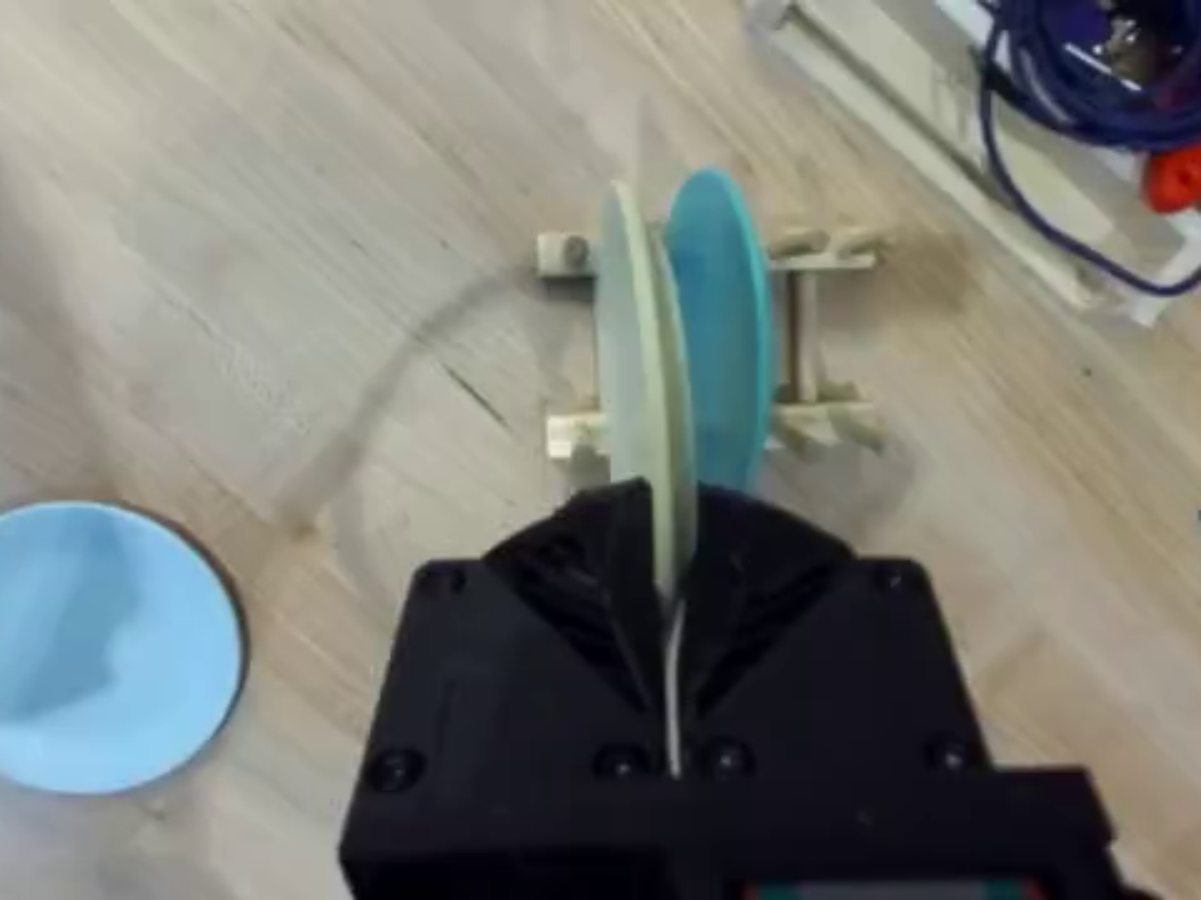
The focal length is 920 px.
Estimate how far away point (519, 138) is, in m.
0.34
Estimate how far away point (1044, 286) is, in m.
0.37
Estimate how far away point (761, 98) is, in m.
0.35
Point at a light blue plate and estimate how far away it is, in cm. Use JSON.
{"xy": [76, 641], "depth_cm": 34.5}
